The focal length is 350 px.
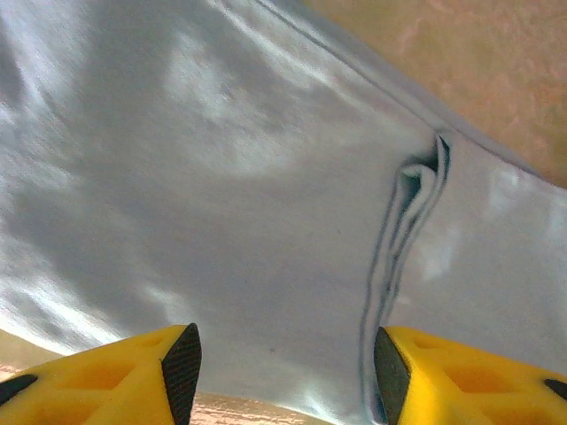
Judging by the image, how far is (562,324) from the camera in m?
0.358

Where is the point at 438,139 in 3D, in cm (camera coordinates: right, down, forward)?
(13.2, -6.2, 29.4)

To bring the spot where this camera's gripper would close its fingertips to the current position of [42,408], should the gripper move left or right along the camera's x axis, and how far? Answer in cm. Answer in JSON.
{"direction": "left", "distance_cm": 4.1}

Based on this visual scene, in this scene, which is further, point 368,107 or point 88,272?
point 368,107

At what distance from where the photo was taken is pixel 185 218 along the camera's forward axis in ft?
0.707

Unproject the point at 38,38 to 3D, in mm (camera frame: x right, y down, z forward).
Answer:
(-131, -93, 185)

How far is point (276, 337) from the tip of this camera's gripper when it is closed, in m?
0.154

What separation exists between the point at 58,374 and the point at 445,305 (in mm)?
298

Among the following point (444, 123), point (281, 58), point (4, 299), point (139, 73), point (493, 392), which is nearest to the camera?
point (493, 392)

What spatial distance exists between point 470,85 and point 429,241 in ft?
0.499

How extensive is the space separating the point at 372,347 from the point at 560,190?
0.263 m

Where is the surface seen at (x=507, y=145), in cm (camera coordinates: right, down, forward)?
(21.8, -6.5, 33.6)

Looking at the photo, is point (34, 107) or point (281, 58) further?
point (281, 58)

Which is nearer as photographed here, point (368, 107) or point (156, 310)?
point (156, 310)

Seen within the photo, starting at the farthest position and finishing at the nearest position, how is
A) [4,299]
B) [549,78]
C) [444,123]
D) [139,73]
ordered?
1. [549,78]
2. [444,123]
3. [139,73]
4. [4,299]

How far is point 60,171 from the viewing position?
18.9 cm

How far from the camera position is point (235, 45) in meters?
0.228

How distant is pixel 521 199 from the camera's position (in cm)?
33.0

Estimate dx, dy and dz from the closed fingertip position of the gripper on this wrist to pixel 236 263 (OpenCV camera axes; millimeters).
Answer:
(-31, 4, 133)

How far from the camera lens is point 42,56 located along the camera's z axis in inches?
7.31

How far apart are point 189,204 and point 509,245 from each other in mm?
301

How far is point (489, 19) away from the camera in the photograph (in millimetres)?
326

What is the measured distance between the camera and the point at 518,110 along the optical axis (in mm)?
342

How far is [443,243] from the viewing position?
29.4 centimetres

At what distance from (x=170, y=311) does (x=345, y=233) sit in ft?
0.438

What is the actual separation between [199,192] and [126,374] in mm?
158

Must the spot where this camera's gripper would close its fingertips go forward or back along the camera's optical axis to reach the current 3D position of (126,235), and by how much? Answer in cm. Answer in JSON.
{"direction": "forward", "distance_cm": 10.7}
